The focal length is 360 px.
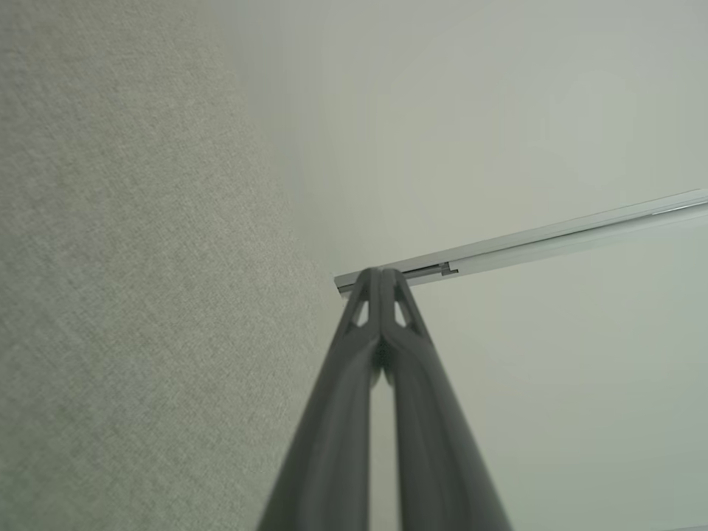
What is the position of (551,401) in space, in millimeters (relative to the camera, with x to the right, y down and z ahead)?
(492, 340, 862)

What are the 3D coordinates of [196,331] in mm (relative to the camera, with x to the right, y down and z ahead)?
(-92, 39, 225)

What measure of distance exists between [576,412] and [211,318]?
3.165ft

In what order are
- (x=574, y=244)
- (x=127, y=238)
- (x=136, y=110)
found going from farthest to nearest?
(x=574, y=244) → (x=136, y=110) → (x=127, y=238)

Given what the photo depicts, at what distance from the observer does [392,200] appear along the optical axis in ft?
2.315

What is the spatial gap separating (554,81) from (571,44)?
58 mm

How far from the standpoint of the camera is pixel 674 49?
499 millimetres

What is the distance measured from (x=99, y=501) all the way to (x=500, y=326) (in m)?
0.769

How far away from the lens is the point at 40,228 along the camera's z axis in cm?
16.1

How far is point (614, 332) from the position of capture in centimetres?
74.4

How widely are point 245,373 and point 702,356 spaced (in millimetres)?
985

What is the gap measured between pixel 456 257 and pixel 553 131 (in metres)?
0.294

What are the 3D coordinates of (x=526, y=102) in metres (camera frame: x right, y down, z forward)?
(0.296, -0.279, 0.580)

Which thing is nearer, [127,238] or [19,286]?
[19,286]

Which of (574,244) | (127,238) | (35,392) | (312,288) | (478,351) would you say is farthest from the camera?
(478,351)

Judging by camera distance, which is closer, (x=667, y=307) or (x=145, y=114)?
(x=145, y=114)

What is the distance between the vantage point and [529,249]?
69.9 cm

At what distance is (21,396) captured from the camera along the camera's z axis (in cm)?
14.2

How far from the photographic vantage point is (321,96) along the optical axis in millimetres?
644

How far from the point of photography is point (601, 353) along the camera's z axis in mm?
775

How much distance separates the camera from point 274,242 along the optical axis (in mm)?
341

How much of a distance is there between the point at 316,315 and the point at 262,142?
0.187 meters

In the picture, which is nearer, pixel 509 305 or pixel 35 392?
pixel 35 392
